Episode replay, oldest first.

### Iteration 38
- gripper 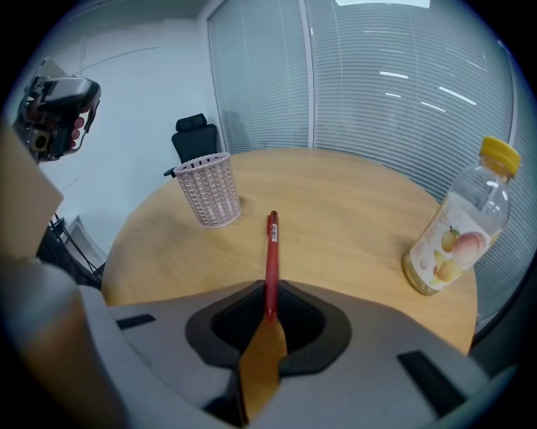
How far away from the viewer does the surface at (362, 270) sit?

About 4.7 inches.

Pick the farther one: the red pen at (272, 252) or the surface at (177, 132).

My answer is the surface at (177, 132).

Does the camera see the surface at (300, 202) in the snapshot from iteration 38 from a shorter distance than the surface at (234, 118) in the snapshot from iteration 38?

yes

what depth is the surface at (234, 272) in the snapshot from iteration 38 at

Close to 5.3 inches.


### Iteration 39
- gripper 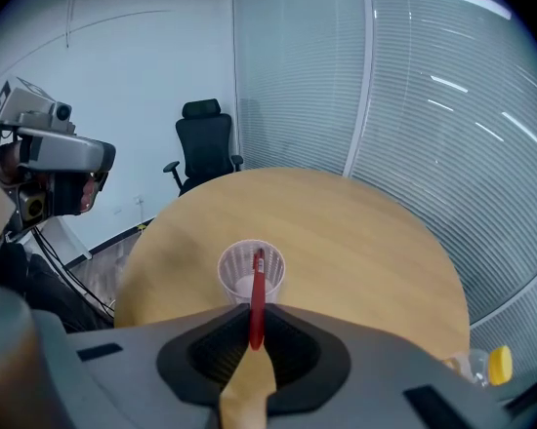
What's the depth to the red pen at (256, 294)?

The red pen at (256, 294) sits about 4.5 inches away.

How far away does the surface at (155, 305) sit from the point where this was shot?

Maybe 7.4 inches.

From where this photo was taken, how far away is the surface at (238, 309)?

It's roughly 3.5 inches from the lens.


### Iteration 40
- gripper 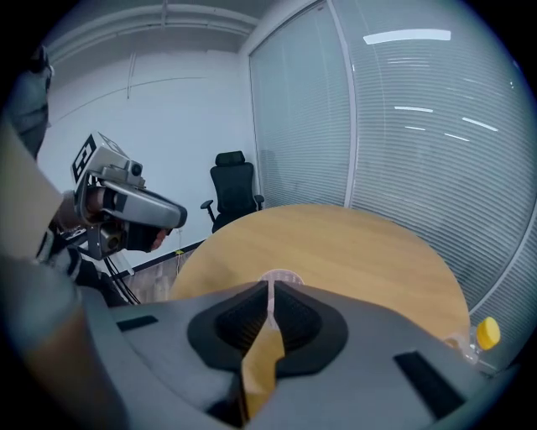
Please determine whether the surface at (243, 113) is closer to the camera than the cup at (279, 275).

no

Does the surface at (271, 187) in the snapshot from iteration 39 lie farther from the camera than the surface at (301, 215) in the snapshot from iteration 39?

yes

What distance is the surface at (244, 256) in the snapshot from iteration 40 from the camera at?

16.1 inches or so.

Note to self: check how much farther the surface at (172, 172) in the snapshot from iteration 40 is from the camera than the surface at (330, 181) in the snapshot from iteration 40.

The surface at (172, 172) in the snapshot from iteration 40 is 14.0 inches farther back.

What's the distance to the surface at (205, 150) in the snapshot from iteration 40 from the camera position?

Estimated at 50.3 inches.

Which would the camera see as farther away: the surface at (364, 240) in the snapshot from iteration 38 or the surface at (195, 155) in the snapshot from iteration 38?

The surface at (195, 155) in the snapshot from iteration 38 is further away.

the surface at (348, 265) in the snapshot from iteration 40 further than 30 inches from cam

no

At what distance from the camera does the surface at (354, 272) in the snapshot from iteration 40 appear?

Approximately 12.1 inches.

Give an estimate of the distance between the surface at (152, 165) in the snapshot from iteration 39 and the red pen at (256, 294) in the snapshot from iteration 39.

Around 64.0 inches.

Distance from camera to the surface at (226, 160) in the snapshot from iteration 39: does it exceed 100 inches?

no

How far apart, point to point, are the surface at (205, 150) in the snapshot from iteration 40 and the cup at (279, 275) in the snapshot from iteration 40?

~61.7 inches

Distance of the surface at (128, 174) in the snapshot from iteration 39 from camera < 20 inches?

no

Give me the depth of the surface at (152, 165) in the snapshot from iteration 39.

The camera is 45.9 inches from the surface at (152, 165) in the snapshot from iteration 39.

